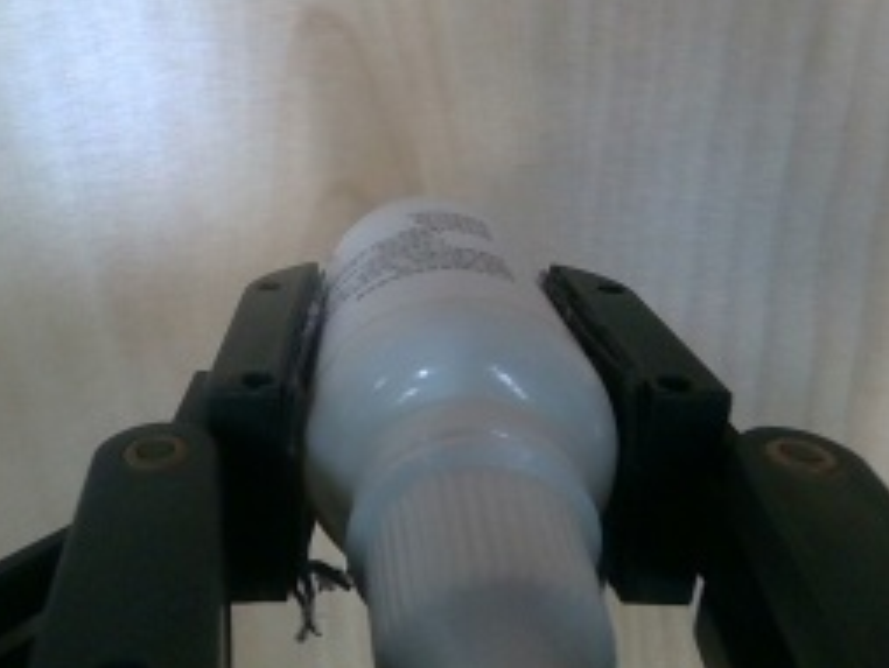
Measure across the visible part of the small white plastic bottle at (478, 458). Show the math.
Actual size ≈ 3.1 cm
Edges: (309, 458), (614, 458)
Size in the image = 614 - 309 = 305 px
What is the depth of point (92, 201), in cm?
13.6
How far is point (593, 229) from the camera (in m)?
0.14
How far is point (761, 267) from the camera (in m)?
0.15
